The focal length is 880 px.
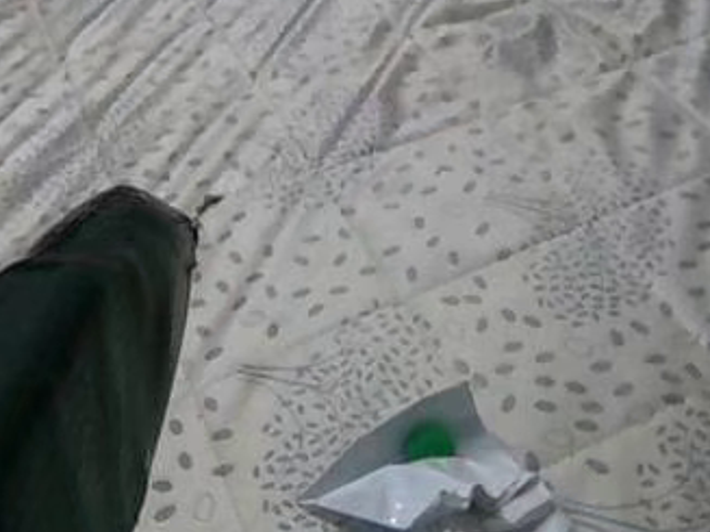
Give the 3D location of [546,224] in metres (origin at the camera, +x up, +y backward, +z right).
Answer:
(0.019, -0.413, 0.090)

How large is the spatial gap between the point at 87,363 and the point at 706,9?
52.8 cm

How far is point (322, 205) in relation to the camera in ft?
1.458

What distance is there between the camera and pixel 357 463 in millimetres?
315

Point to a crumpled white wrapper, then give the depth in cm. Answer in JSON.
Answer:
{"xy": [444, 522], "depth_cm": 29.1}

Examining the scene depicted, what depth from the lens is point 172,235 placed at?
97 millimetres

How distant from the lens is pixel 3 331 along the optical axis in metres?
0.068

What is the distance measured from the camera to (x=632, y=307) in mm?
374

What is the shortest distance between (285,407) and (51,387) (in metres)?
0.306

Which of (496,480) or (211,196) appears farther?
(211,196)

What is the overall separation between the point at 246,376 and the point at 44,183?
188mm

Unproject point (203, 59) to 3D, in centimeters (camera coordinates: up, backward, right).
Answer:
(12.8, -54.7, -9.4)

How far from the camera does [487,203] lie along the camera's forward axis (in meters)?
0.429

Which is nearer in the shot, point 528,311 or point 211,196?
point 528,311

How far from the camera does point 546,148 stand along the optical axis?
1.475 feet

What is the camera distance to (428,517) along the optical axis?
0.291m

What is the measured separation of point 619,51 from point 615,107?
0.177 ft

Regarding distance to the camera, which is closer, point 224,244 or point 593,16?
point 224,244
